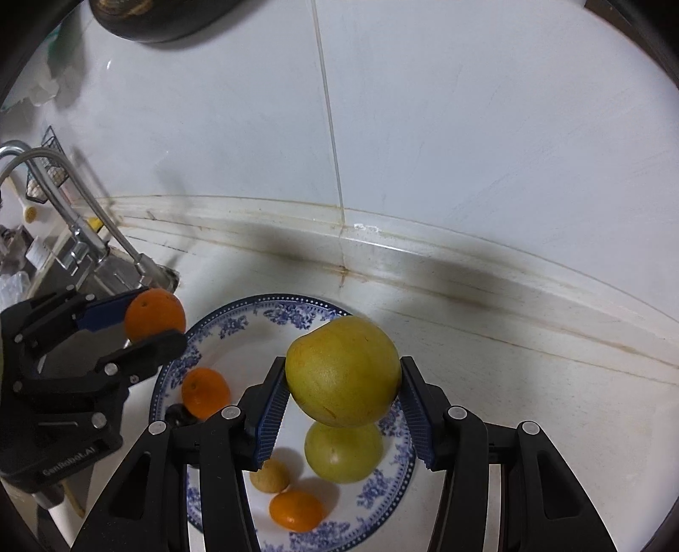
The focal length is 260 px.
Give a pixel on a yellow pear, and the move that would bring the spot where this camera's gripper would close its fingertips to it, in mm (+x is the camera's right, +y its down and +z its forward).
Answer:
(342, 377), offset (-1, -5, -38)

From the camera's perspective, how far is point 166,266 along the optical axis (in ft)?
0.91

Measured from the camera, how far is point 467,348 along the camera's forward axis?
0.19 meters

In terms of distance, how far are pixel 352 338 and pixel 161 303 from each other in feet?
0.34

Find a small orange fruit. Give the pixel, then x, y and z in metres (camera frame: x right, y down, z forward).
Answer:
(296, 511), at (-0.028, 0.130, 0.112)

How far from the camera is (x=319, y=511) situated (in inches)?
4.60

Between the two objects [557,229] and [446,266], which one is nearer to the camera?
[557,229]

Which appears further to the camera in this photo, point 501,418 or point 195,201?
point 195,201

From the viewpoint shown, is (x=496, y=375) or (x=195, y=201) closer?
(x=496, y=375)

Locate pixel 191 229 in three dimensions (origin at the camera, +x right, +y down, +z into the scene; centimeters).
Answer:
(-19.0, -7.7, 28.2)

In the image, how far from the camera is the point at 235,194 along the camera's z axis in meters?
0.23

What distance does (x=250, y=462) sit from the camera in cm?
6.1

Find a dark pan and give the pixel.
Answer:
(161,21)

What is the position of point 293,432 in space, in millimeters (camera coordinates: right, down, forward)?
(-35, 98, 161)

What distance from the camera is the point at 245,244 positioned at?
26.4 centimetres

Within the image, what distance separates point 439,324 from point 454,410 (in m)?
0.13

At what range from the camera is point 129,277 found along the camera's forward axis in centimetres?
29.6

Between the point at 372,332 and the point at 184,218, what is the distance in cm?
28.3

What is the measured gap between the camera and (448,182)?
0.14m

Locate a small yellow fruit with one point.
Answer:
[270, 475]

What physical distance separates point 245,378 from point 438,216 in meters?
0.19
